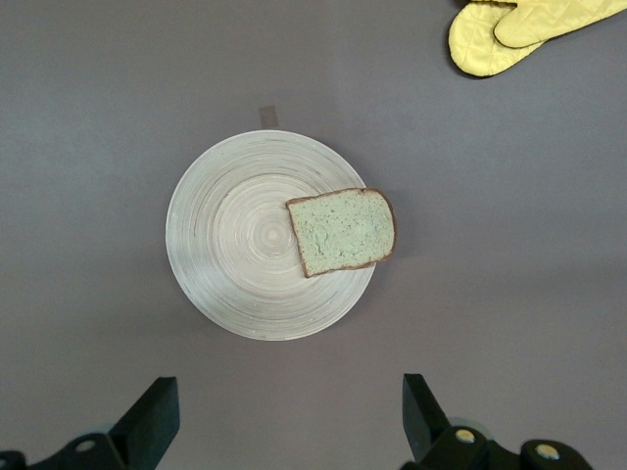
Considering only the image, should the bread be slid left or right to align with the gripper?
left
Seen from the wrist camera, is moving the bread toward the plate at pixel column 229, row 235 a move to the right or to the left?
left
